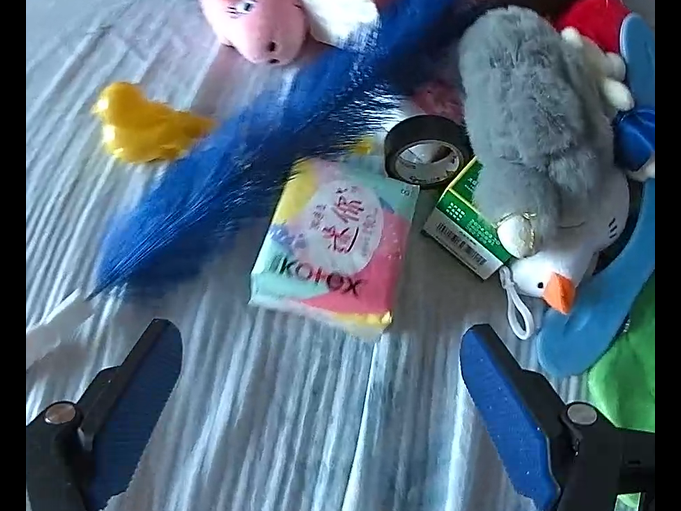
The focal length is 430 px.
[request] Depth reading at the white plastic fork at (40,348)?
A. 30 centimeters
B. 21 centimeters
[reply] B
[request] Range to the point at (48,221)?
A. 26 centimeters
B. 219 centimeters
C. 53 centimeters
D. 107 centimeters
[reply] A
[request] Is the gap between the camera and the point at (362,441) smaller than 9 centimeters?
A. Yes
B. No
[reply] B
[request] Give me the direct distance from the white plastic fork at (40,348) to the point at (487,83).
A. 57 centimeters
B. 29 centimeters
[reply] B
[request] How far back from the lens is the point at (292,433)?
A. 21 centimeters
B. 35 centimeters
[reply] A
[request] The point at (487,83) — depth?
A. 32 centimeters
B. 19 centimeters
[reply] B
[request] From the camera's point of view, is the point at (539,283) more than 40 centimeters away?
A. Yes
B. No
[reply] B
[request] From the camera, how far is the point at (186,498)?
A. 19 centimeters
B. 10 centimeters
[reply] A
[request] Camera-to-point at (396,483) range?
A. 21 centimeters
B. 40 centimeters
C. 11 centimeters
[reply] A
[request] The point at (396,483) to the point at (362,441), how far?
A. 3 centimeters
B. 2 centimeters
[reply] A
